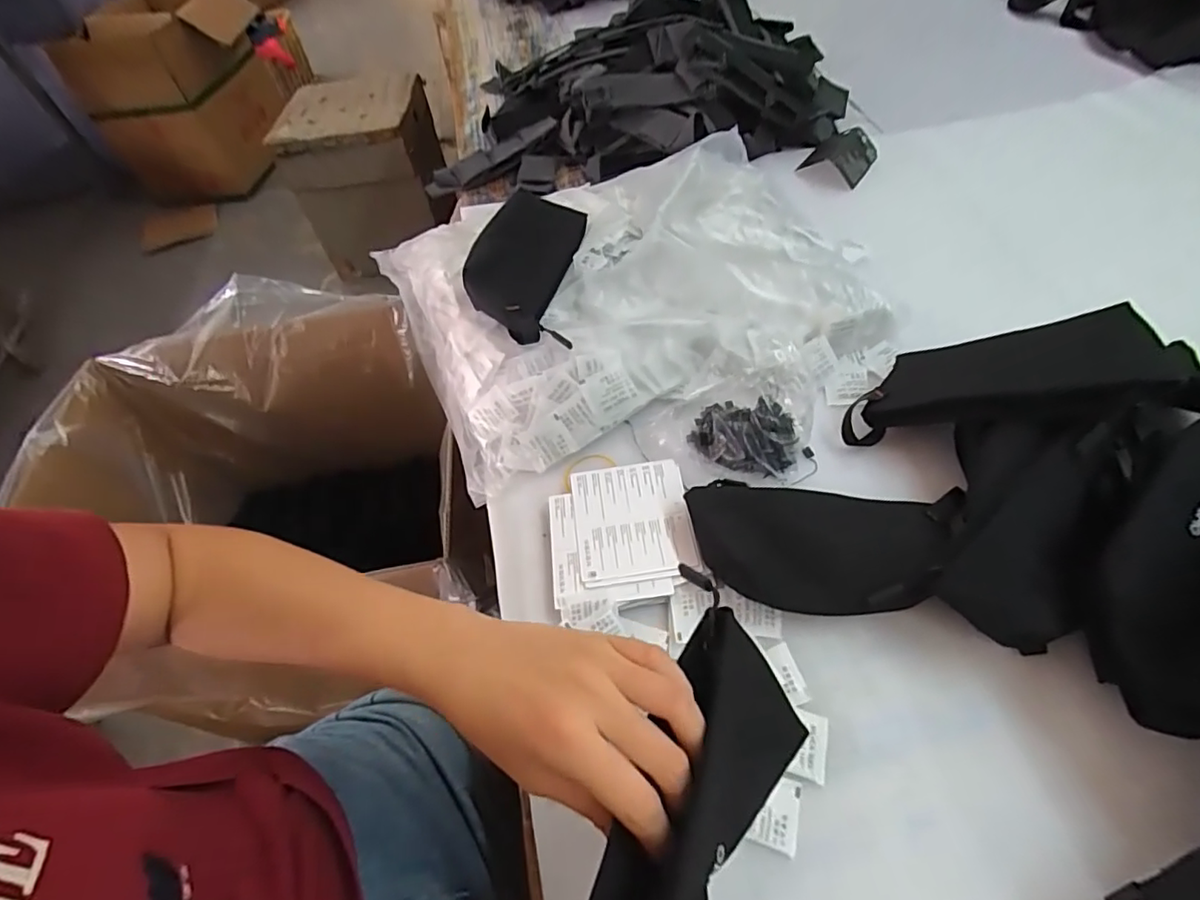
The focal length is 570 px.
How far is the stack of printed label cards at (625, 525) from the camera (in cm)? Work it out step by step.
Edges: (550, 534), (694, 534)
Physical size: about 11.6 cm
Apparent size = 694 - 550 = 144 px
Depth = focal length * physical size / apparent size = 570 * 11.6 / 144 = 45.9 cm
